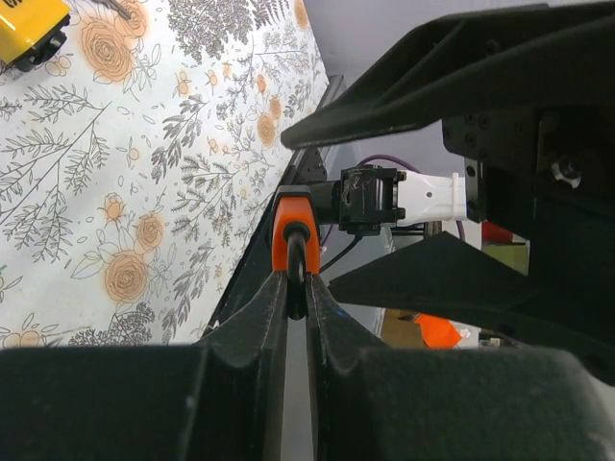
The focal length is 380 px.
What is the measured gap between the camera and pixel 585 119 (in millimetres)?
131

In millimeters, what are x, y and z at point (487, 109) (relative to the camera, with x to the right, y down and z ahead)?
(58, -39, 116)

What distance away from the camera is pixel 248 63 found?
43.8 centimetres

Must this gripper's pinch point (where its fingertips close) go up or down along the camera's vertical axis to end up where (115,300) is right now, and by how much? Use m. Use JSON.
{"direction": "down", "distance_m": 0.032}

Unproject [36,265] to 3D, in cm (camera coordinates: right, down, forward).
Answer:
(-16.6, 2.0, 23.6)

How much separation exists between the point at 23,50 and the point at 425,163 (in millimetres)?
702

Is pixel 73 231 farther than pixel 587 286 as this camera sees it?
Yes

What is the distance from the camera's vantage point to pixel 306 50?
57.1 centimetres

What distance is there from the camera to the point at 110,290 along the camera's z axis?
281 millimetres

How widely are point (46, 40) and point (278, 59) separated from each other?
32.9 centimetres

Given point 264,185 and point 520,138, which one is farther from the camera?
point 264,185

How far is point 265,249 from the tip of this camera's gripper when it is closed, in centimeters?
32.8

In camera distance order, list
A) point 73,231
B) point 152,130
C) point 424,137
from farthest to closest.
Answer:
point 424,137, point 152,130, point 73,231

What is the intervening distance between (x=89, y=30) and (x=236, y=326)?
0.912 feet

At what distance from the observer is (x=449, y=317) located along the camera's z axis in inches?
6.59

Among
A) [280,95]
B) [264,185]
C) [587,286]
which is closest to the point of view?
[587,286]

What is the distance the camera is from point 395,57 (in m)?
0.154

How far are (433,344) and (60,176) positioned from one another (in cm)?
218.5

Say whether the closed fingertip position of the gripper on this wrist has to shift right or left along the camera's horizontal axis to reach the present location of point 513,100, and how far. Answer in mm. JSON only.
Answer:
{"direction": "right", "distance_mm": 65}

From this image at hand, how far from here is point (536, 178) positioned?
0.152 m

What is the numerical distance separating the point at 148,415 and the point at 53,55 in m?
0.262

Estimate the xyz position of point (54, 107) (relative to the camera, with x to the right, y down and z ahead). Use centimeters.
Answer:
(-16.1, -8.3, 24.4)

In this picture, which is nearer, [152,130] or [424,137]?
[152,130]

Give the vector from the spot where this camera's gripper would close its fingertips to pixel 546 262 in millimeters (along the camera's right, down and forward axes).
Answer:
(105, -6, 8)

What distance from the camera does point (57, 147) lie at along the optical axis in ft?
0.808

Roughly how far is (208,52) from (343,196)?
0.222 meters

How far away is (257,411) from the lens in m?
0.060
